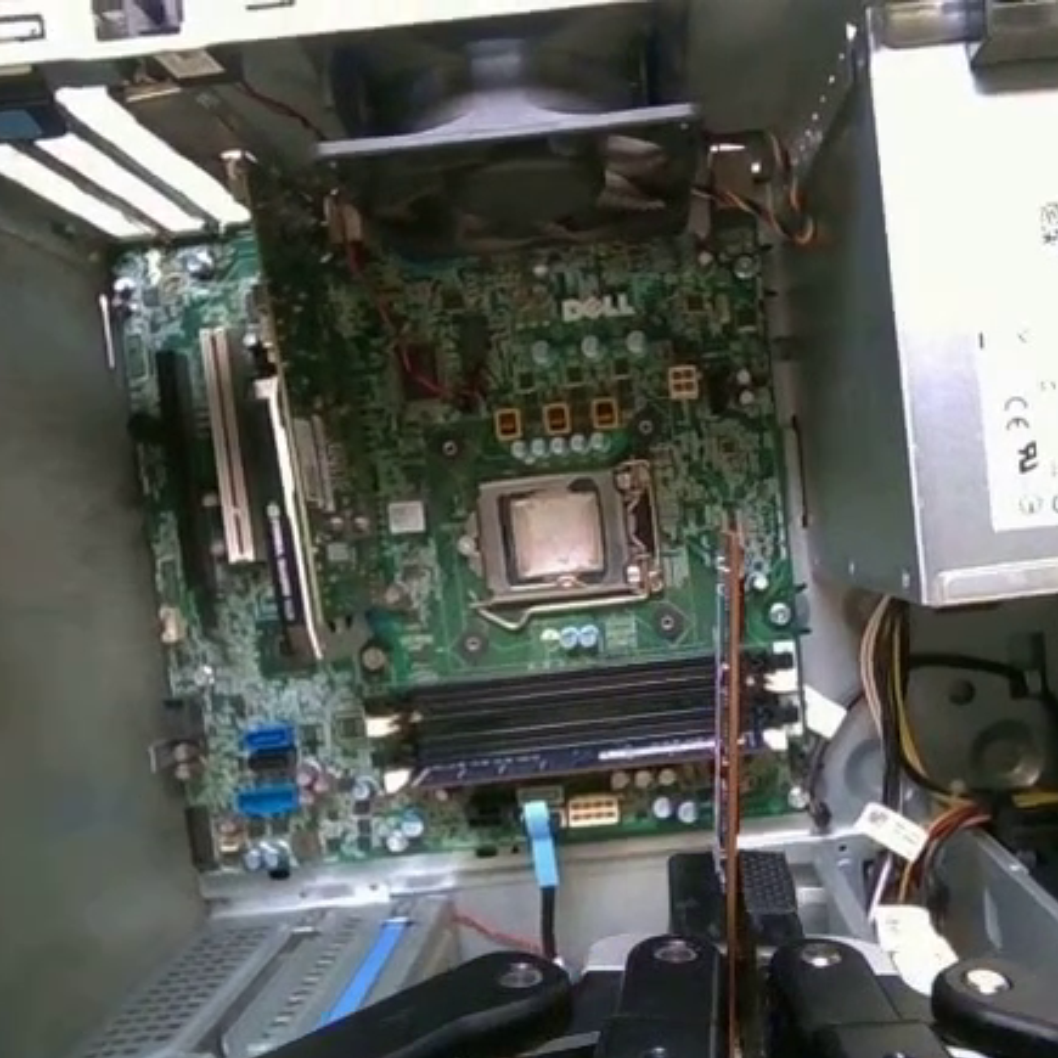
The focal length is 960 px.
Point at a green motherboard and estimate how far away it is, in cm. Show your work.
Location: (526, 443)
Opposite edges: (148, 535), (780, 476)
Apparent size = sqrt((780 - 148)**2 + (535 - 476)**2) = 635 px
Physical size ~ 24.4 cm
Distance = focal length * physical size / apparent size = 960 * 24.4 / 635 = 36.9 cm
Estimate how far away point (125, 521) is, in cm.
35.8
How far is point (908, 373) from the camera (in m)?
0.22
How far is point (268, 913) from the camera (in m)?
0.39
